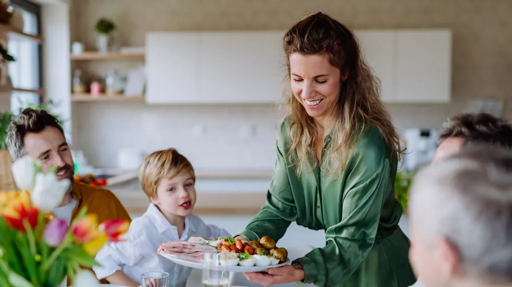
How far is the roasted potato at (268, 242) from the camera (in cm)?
146.4
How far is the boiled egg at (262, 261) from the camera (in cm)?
133.7
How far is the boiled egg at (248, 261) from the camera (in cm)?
131.7
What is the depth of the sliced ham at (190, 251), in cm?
138.3
